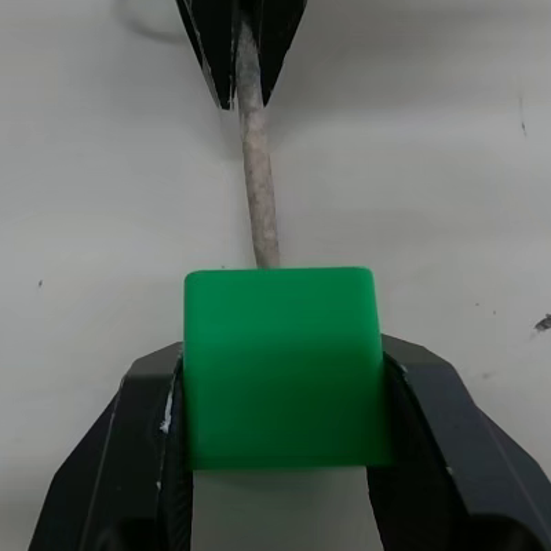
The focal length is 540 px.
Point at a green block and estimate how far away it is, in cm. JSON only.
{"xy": [283, 368], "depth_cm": 7.5}
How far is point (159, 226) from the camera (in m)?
0.102
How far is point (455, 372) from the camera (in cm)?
7.4
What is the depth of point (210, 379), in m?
0.077
